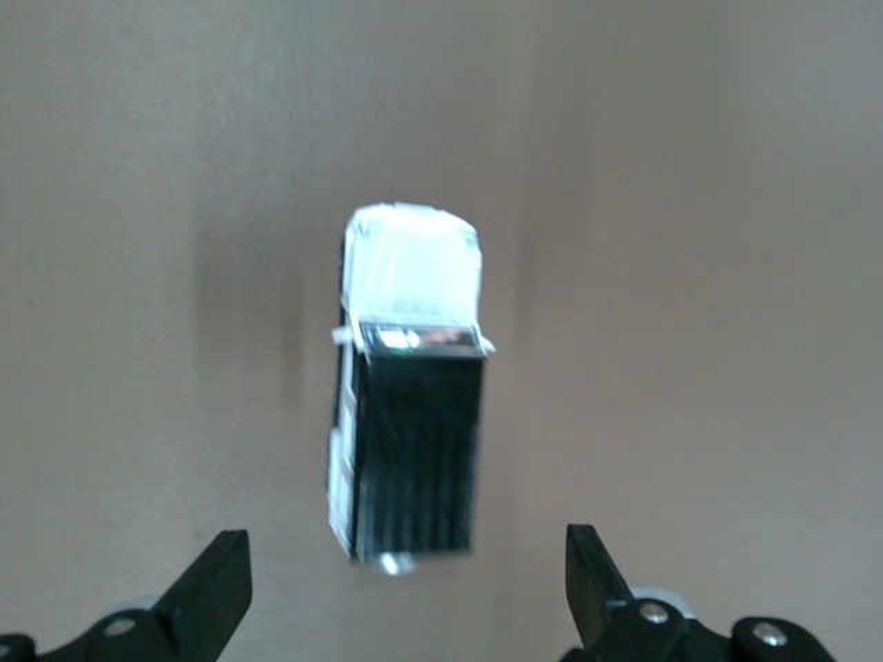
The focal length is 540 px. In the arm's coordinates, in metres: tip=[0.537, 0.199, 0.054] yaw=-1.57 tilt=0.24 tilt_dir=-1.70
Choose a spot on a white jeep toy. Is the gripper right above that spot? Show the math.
White jeep toy: at (409, 392)
Spot straight below the gripper: (412, 539)
Offset right in the picture ≈ -0.001 m
Offset up in the picture ≈ 0.048 m
Picture right, in the arm's axes = (cos(yaw), sin(yaw)) = (cos(-1.57), sin(-1.57)) = (0.001, -1.000)
Picture up, in the arm's axes = (-sin(yaw), cos(yaw)) = (1.000, 0.001)
Move = offset right × picture right + offset up × picture up = -0.001 × (0.001, -1.000) + 0.048 × (1.000, 0.001) = (0.048, 0.001) m
Goal = tip + move = (0.537, 0.199) + (0.048, 0.001) = (0.585, 0.200) m
Distance to move = √(0.048² + 0.001²) = 0.048 m
Lined up (within 0.02 m)? 0.048 ≥ 0.02, so no
